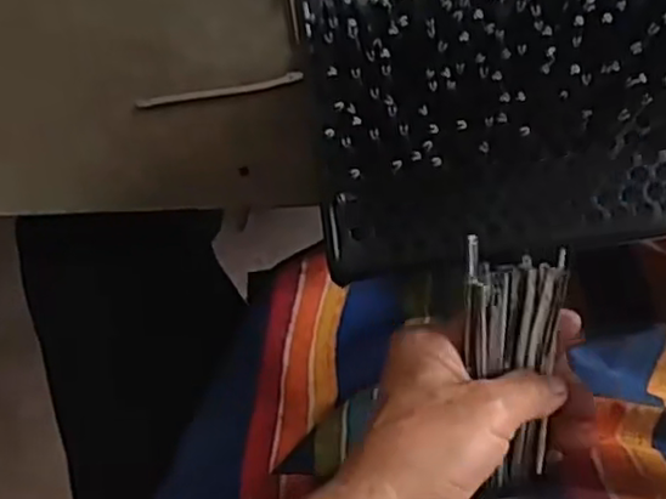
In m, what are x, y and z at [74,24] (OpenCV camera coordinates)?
(-0.154, -0.134, 0.490)

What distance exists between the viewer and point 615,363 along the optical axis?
1.383 ft

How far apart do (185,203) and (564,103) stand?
0.764ft

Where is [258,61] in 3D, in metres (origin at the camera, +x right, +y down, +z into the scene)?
(-0.044, -0.112, 0.481)

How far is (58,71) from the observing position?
48.4 cm

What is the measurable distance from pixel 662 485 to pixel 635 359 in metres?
0.096

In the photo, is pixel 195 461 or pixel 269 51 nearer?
pixel 195 461

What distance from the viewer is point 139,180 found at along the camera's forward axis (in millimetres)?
477

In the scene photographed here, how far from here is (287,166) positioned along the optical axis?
473 mm

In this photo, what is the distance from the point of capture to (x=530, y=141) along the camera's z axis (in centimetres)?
33.9

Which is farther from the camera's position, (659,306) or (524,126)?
(659,306)

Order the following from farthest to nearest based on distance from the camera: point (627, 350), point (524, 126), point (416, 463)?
1. point (627, 350)
2. point (524, 126)
3. point (416, 463)

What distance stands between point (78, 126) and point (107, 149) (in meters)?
0.022

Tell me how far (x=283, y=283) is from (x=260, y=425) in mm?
118

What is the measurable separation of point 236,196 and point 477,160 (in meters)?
0.177

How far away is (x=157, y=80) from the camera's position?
484mm

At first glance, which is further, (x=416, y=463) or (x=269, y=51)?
(x=269, y=51)

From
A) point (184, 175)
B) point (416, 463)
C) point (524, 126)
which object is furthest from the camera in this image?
point (184, 175)

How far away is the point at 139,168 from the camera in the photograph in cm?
47.9

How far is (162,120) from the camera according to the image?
1.582 ft

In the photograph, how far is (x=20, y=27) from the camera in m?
0.490

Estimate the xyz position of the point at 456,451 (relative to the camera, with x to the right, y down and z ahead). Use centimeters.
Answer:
(4.8, 7.8, 30.0)

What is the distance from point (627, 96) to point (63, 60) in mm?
326
